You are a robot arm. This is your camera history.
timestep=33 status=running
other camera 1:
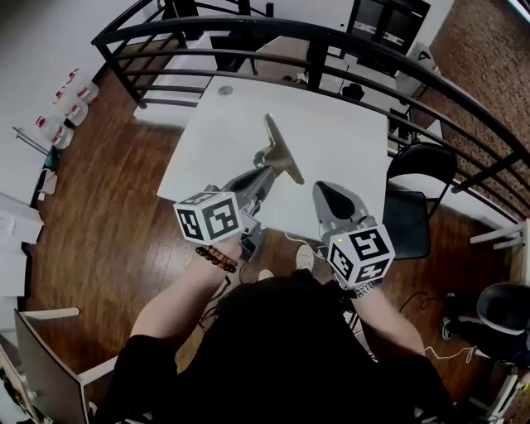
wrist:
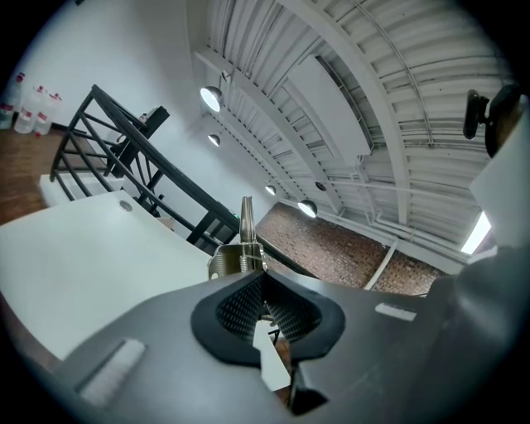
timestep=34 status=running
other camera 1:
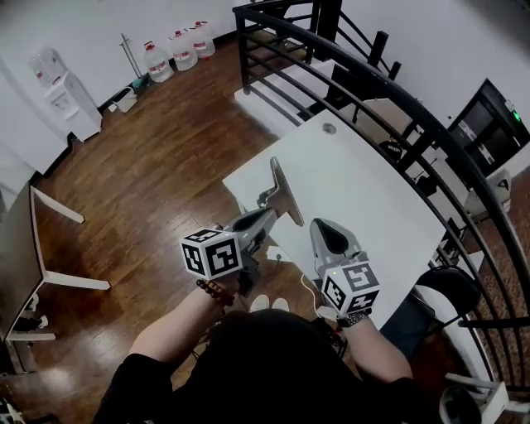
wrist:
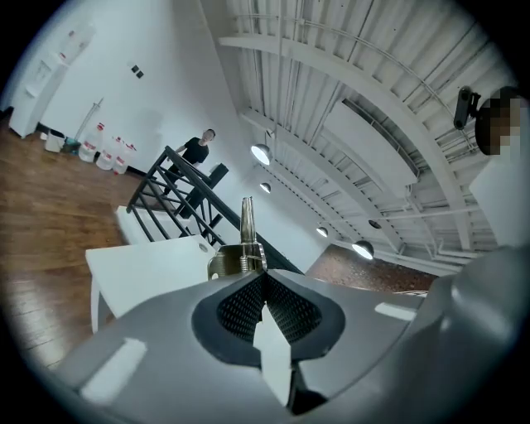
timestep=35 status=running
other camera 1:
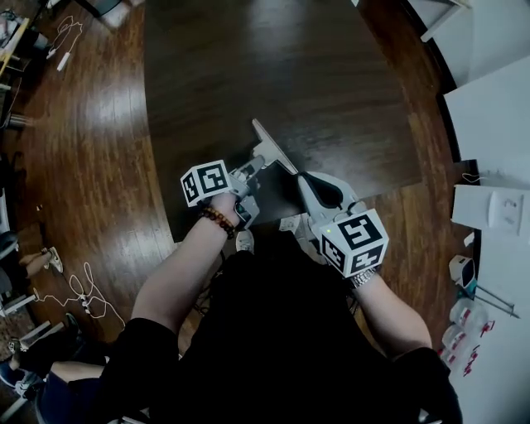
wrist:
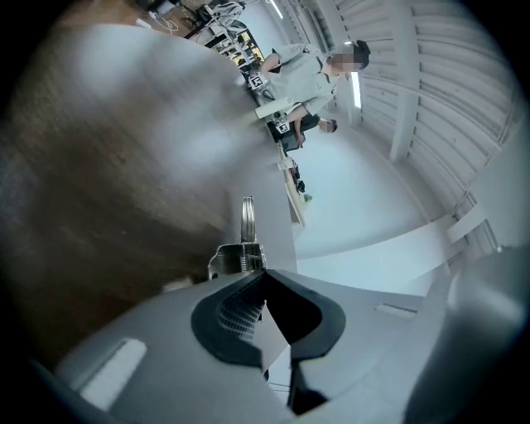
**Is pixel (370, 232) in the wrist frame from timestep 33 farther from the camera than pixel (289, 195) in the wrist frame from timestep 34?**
No.

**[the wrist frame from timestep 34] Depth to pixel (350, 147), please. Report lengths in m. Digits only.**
1.5

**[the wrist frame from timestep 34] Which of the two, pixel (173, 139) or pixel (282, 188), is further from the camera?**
pixel (282, 188)

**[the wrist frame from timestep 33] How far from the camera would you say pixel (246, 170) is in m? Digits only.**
5.9

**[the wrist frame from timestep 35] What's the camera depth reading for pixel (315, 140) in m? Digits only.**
2.7

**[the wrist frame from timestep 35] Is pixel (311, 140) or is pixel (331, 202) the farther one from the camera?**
pixel (311, 140)

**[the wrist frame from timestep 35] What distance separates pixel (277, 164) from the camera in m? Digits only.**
0.8

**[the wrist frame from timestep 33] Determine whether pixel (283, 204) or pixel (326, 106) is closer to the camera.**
pixel (326, 106)

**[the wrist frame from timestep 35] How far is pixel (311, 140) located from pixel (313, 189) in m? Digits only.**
1.5

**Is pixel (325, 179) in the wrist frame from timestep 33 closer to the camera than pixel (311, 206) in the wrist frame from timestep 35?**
No.

